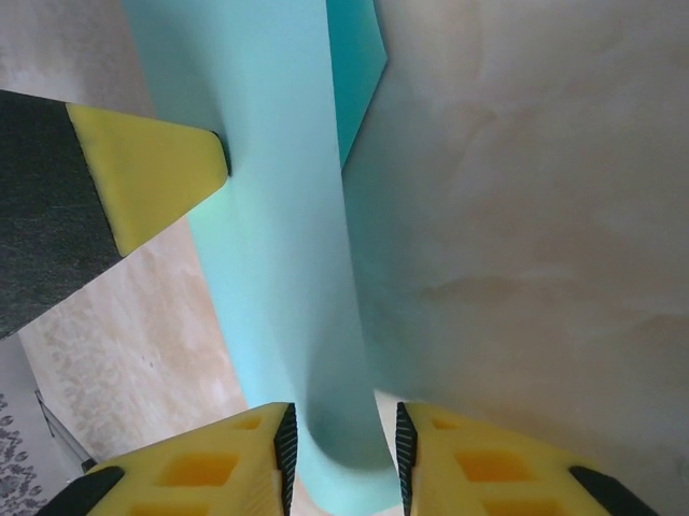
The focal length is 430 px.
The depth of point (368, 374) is 4 in.
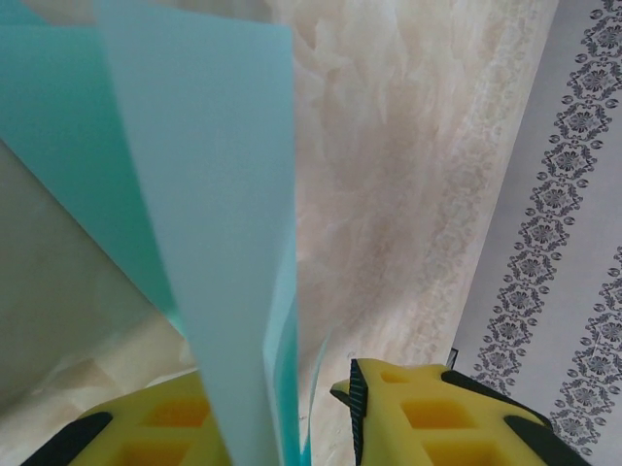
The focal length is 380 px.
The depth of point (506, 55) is 14 in.
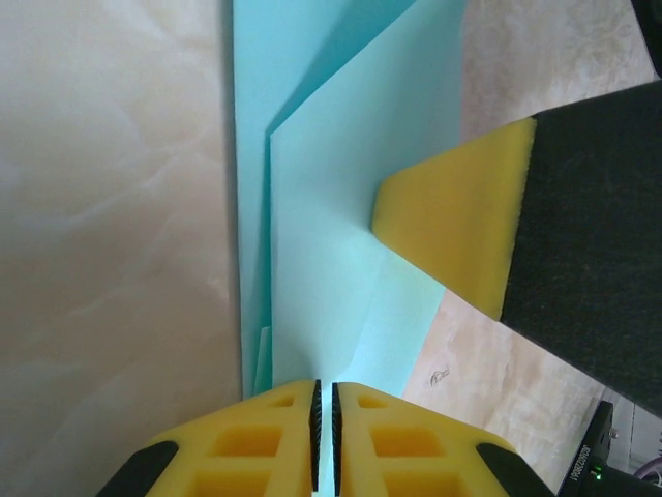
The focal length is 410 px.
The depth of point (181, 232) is 3 in.
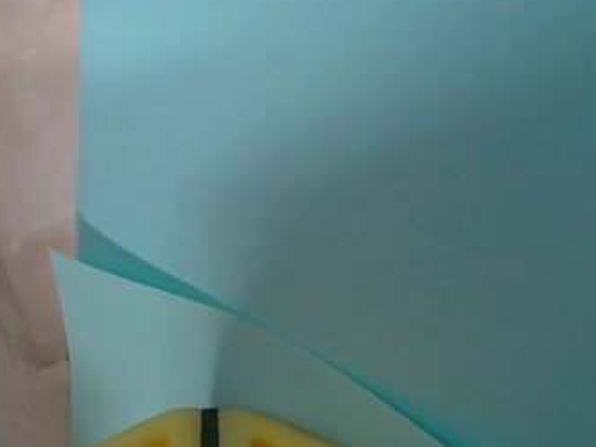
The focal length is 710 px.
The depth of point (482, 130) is 3 in.
